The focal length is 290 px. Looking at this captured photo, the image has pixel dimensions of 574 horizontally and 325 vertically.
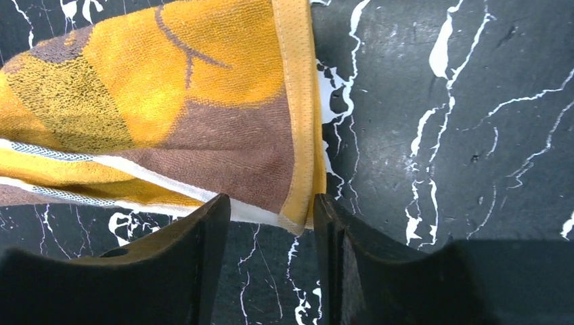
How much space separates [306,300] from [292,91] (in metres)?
0.151

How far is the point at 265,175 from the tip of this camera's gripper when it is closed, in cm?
1.4

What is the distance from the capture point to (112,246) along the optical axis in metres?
0.215

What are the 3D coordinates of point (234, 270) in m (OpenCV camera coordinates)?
(-0.038, 0.075, 0.209)

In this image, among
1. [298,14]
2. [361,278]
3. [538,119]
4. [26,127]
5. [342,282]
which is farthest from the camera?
[26,127]

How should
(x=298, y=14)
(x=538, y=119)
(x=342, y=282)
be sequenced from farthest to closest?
(x=538, y=119), (x=298, y=14), (x=342, y=282)

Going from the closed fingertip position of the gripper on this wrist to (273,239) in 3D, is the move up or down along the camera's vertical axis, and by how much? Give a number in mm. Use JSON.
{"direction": "down", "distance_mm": 32}

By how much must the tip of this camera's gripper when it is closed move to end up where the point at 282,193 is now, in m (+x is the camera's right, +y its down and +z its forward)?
(0.006, -0.003, 0.005)

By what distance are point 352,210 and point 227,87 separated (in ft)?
0.335

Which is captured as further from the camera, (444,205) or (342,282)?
(444,205)

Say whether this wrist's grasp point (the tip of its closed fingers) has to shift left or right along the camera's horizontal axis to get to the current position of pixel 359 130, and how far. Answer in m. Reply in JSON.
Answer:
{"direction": "right", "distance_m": 0.047}

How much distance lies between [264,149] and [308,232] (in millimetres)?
66

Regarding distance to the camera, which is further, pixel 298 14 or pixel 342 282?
pixel 298 14

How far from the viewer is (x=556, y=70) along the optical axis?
138 millimetres

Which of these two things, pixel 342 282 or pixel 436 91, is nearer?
pixel 342 282

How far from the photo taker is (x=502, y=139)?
152 mm

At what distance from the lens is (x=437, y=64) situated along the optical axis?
14.3 cm

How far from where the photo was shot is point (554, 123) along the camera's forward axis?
14.7 cm

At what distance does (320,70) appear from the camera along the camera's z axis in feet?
0.497

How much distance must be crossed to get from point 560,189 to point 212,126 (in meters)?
0.193

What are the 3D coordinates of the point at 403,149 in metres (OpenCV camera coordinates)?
(0.064, -0.009, 0.161)

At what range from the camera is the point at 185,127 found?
16.4 cm

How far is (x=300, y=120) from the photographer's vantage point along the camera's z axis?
138 millimetres

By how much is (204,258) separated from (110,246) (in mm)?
149

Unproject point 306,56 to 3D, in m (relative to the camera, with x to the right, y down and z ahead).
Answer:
(0.009, -0.048, 0.130)

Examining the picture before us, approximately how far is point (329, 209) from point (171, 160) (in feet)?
0.278

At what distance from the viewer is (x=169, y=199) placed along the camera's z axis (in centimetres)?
15.8
